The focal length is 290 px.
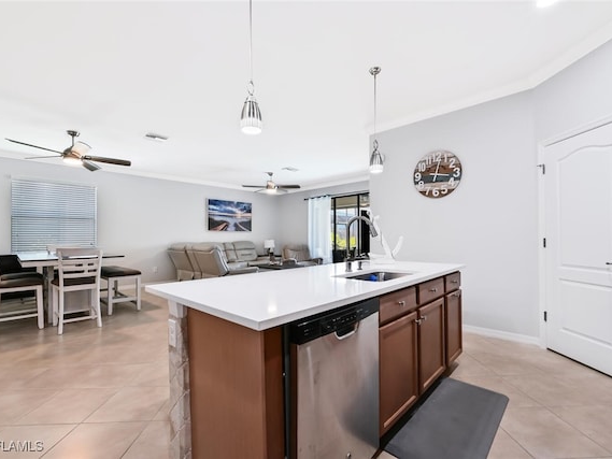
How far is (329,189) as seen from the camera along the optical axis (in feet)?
26.3

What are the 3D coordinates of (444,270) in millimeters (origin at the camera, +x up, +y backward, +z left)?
(-315, -2230, -1071)

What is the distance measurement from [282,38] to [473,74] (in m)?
1.83

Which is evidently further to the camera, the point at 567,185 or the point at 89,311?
the point at 89,311

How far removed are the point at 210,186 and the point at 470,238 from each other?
252 inches

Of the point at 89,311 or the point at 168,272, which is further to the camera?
the point at 168,272

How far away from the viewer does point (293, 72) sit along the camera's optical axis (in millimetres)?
2656

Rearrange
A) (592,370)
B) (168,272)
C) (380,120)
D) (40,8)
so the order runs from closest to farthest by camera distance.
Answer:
(40,8), (592,370), (380,120), (168,272)

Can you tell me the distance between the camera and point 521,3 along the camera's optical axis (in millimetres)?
1902

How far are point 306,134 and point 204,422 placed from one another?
12.4ft

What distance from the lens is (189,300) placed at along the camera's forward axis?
49.0 inches

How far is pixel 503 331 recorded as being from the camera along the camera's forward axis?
3.02 m

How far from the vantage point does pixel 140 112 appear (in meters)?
3.48

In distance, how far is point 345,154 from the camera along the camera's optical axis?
5.33m

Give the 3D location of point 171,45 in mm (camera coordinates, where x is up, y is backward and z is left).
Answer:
(1413, -2279, 1031)

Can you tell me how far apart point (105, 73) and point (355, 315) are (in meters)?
3.00

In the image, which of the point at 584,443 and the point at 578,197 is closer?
the point at 584,443

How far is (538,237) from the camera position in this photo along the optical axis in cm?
280

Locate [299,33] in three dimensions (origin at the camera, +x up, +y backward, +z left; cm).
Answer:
(144, -216, 4)

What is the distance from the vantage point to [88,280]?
3.85 meters

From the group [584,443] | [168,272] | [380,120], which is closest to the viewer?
[584,443]

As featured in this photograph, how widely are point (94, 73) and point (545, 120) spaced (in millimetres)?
4192

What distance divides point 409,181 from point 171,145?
3.69 meters
